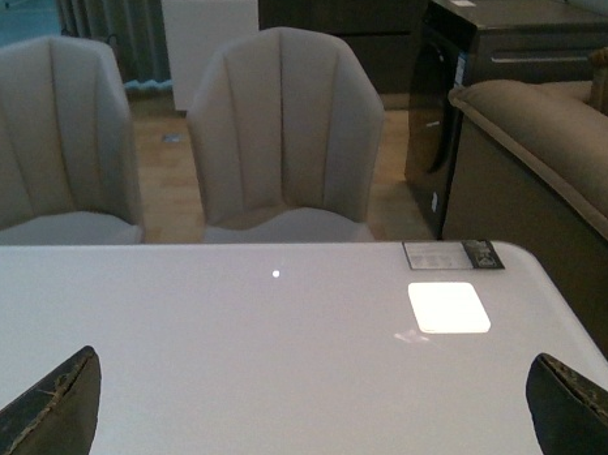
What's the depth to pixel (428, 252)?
About 32.7 in.
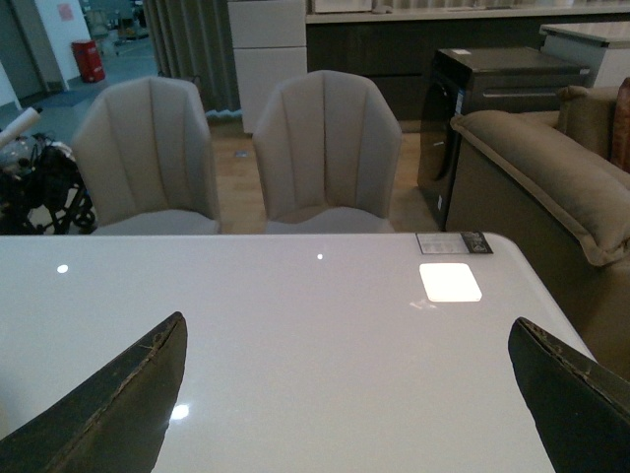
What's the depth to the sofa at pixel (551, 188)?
About 45.7 in.
